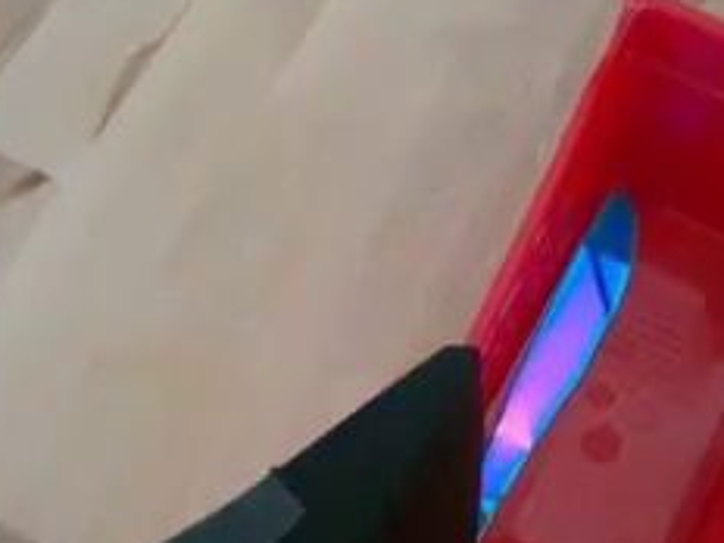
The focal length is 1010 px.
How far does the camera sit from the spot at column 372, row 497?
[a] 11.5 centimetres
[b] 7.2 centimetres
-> b
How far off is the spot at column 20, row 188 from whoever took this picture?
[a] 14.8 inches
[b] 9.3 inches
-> a
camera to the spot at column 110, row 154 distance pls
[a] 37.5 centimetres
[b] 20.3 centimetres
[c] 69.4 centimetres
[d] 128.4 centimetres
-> a
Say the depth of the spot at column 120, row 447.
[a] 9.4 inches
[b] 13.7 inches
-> b
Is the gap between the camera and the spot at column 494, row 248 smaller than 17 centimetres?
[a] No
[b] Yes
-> a
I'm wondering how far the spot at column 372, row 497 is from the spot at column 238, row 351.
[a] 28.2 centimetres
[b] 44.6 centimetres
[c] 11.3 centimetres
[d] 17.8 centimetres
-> a
